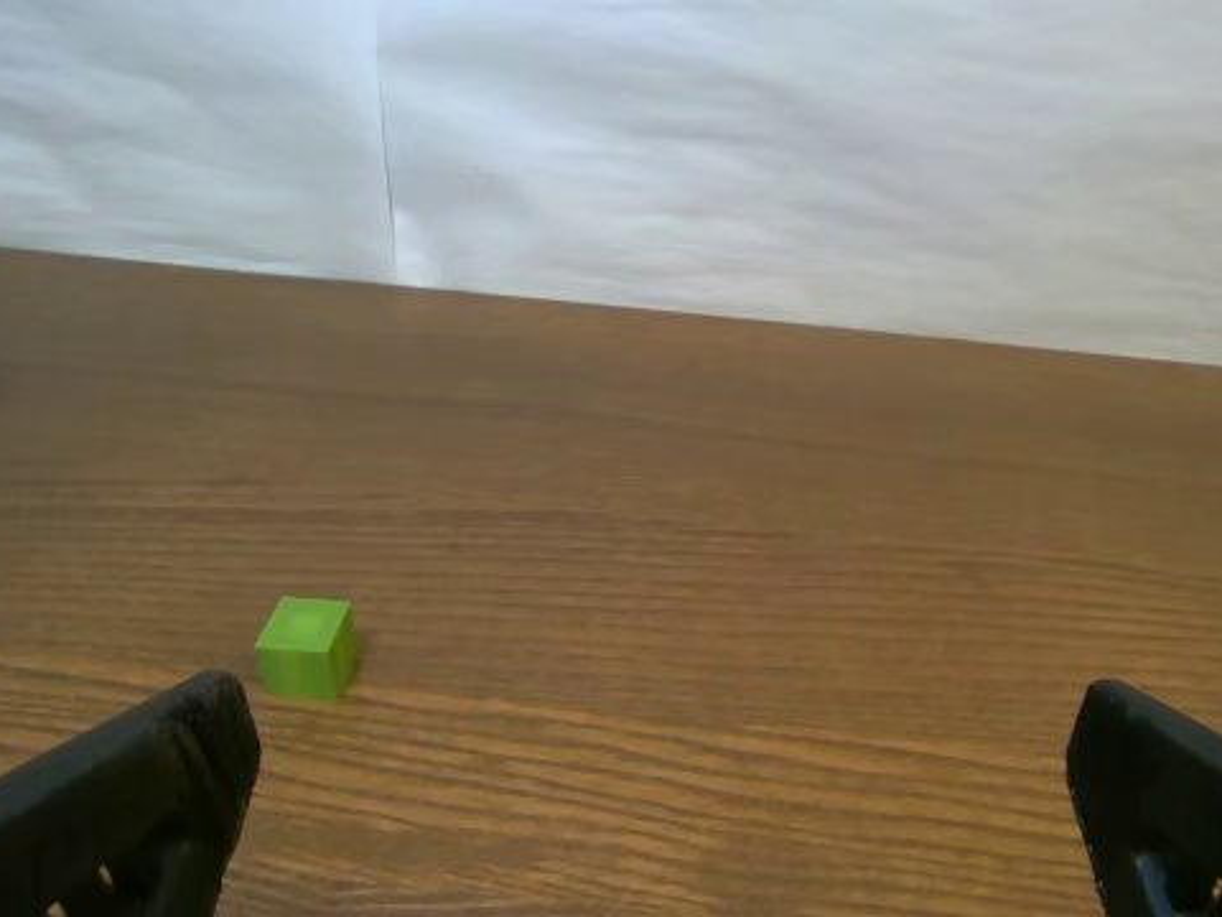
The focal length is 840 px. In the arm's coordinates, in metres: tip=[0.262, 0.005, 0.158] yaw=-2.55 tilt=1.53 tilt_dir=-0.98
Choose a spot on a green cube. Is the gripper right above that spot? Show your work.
Green cube: pixel (309, 648)
Going straight down, the gripper lands: below the picture
Offset right in the picture ≈ -0.118 m
Offset up in the picture ≈ 0.149 m
Picture right, in the arm's axes = (cos(yaw), sin(yaw)) = (cos(-2.55), sin(-2.55)) = (-0.830, -0.558)
Picture up, in the arm's axes = (-sin(yaw), cos(yaw)) = (0.558, -0.830)
Move = offset right × picture right + offset up × picture up = -0.118 × (-0.830, -0.558) + 0.149 × (0.558, -0.830) = (0.181, -0.058) m
Goal = tip + move = (0.262, 0.005) + (0.181, -0.058) = (0.443, -0.053) m
Length of the move = √(0.181² + (-0.058)²) = 0.190 m
Lined up (within 0.02 m)? 0.190 ≥ 0.02, so no
